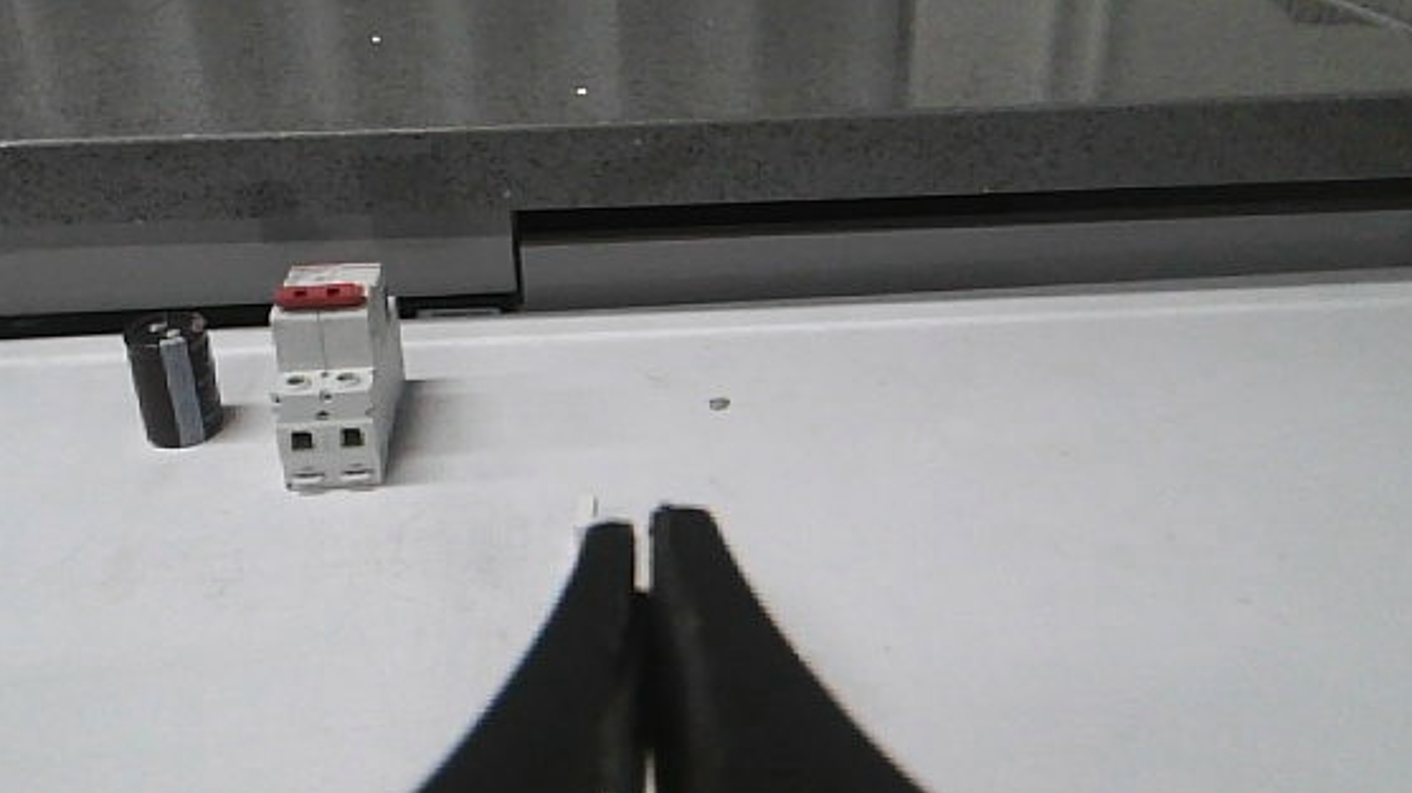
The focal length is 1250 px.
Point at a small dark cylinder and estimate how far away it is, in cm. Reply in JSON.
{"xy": [168, 345], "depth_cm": 47.2}
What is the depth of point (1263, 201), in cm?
60.3
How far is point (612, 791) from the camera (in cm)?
7.2
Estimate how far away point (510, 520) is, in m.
0.442
